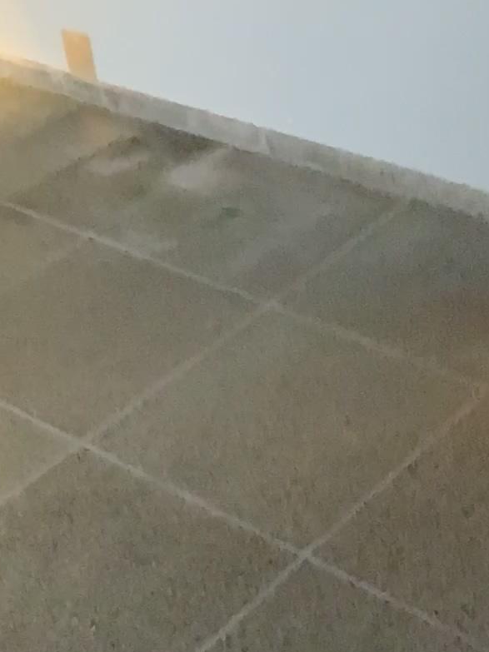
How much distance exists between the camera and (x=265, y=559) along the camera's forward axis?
271 cm

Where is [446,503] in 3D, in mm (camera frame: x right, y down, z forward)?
(424, 372, 2766)

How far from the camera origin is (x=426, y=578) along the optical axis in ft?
8.51

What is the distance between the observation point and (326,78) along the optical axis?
3897 millimetres

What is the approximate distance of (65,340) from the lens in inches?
137

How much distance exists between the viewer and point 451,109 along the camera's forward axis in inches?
143

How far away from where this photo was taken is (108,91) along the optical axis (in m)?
4.61

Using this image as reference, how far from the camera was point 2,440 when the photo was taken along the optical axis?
3179 mm

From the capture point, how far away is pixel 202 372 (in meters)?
3.30

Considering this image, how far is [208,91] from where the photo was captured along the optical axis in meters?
4.29
